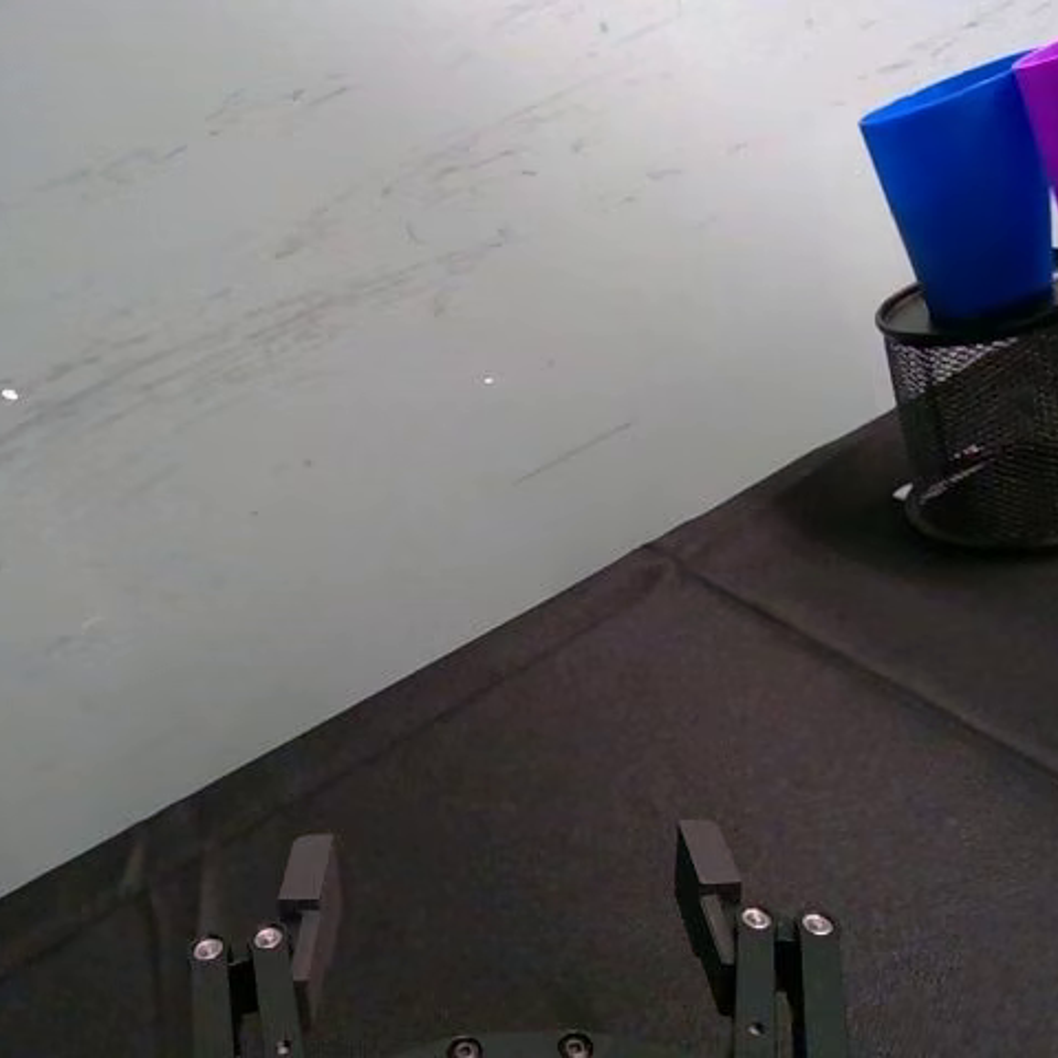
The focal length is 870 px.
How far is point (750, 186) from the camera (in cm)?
71.1
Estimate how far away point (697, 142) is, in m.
0.686
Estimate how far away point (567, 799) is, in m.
0.326
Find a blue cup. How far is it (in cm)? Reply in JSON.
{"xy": [957, 159], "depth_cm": 29.7}
